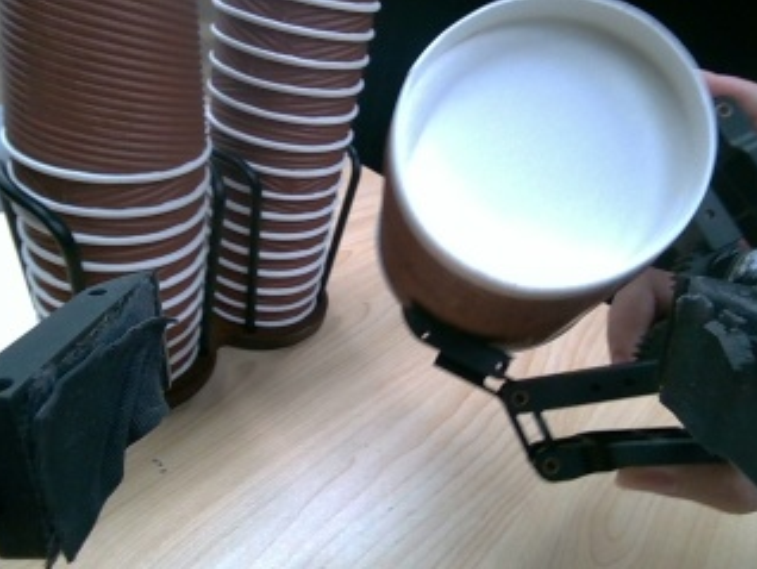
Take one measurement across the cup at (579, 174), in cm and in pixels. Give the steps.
Physical size ~ 6.5 cm
Edges: (389, 155), (704, 187)
Size in the image = sqrt((704 - 389)**2 + (187 - 155)**2) = 317 px
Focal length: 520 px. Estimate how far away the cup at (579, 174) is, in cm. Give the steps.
Distance = focal length * physical size / size in the image = 520 * 6.5 / 317 = 10.7 cm
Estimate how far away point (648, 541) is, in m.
0.29
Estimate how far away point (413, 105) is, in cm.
11.5
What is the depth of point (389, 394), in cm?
34.6
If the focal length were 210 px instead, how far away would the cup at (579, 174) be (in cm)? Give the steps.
Distance = focal length * physical size / size in the image = 210 * 6.5 / 317 = 4.3 cm
